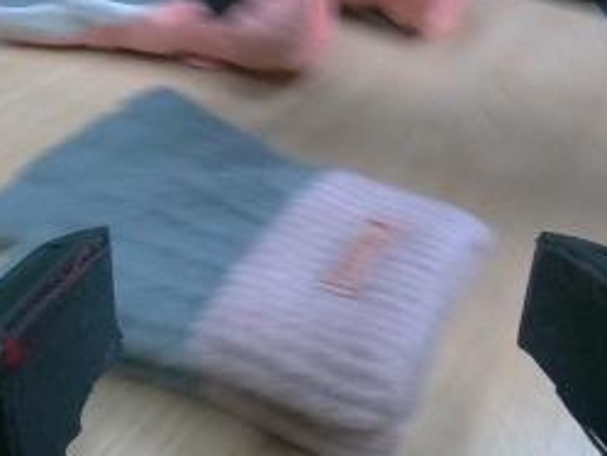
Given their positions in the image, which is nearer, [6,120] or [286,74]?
[6,120]

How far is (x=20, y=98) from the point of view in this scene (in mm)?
248

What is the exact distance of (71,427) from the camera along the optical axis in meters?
0.08

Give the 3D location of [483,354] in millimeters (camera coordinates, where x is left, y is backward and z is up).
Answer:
(-54, -162, -38)

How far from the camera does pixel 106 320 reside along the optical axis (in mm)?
92

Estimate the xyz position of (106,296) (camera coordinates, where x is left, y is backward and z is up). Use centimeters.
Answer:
(3.5, -9.2, -1.2)

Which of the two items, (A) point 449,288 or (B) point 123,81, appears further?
(B) point 123,81

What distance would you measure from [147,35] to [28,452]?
0.24 m

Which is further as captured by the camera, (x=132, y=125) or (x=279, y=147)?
(x=279, y=147)

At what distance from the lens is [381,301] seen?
0.14 meters

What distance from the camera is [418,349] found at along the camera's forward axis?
135 millimetres

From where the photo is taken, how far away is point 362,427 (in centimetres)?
12.3

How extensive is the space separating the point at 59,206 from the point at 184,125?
0.201 ft

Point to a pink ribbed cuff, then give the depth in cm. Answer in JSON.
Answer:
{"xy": [352, 303], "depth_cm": 14.1}

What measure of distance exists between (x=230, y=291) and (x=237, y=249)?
1.05 inches

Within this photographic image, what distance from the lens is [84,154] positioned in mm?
196

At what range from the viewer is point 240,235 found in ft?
0.57

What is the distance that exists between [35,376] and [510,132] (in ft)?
0.79
